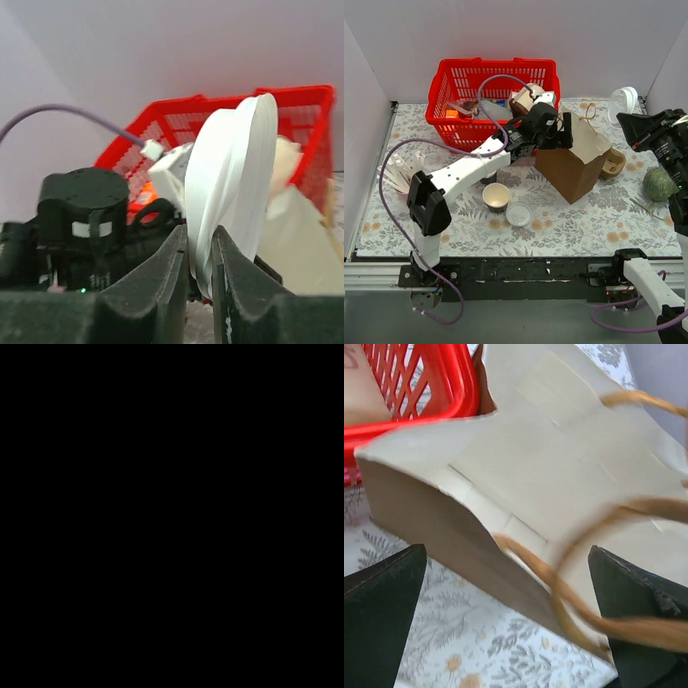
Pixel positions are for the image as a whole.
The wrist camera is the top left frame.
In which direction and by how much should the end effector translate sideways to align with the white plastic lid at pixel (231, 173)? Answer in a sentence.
Lining my fingers up with the white plastic lid at pixel (231, 173) takes a sideways move of 11 millimeters to the right.
